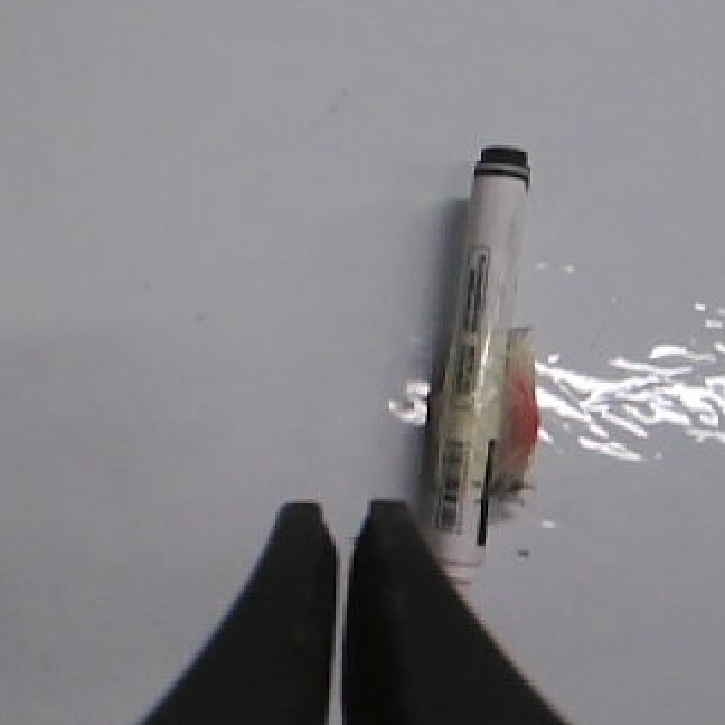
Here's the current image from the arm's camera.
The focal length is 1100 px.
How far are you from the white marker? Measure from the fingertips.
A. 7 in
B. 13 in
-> A
